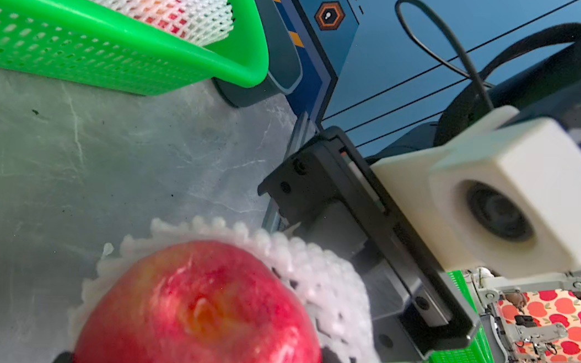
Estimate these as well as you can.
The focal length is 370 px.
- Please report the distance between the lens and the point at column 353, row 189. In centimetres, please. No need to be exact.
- 17 centimetres
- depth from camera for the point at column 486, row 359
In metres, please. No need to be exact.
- 0.85 metres
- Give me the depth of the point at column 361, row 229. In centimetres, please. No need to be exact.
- 17 centimetres
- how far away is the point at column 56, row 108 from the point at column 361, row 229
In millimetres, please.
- 194 millimetres
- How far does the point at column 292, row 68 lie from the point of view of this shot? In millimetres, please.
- 527 millimetres
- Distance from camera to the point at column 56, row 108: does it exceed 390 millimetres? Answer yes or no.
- no
